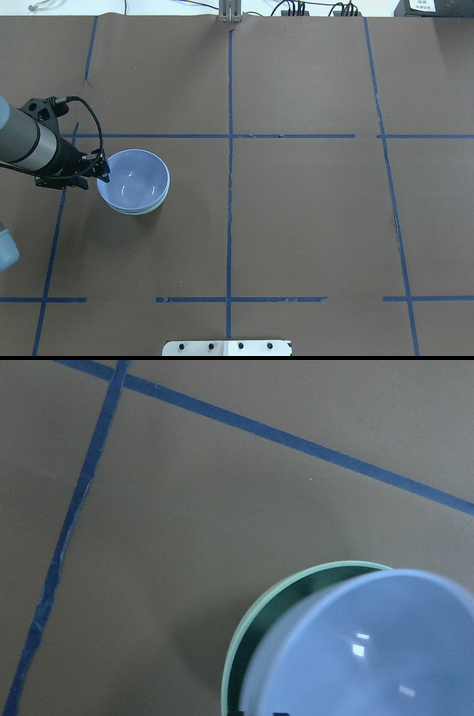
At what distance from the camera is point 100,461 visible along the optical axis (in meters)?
0.25

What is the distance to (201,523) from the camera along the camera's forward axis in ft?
0.86

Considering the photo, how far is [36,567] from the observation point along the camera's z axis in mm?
241

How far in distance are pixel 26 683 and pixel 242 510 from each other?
0.19 meters

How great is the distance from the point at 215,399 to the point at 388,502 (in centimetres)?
15.7

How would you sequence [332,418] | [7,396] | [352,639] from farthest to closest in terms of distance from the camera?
[332,418] > [7,396] > [352,639]

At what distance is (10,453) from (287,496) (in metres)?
0.20

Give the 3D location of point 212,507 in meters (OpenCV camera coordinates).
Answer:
(-0.018, -0.023, 0.262)

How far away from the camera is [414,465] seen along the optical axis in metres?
0.29

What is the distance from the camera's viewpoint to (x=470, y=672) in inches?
8.10

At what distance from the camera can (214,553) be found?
262mm

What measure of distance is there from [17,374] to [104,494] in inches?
3.90

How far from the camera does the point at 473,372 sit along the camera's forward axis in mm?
300

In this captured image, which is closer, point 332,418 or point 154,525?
point 154,525

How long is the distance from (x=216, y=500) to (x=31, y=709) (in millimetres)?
193

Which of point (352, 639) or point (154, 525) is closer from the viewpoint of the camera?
point (352, 639)

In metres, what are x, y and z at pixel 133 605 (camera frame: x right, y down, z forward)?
(-0.074, 0.048, 0.252)

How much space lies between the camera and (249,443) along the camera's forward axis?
26.7 centimetres

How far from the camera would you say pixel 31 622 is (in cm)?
24.1

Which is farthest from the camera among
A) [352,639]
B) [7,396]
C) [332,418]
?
[332,418]

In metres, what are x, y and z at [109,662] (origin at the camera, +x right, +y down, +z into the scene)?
(-0.090, 0.088, 0.249)

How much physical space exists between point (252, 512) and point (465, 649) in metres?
0.16

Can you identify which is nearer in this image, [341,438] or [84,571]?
[84,571]
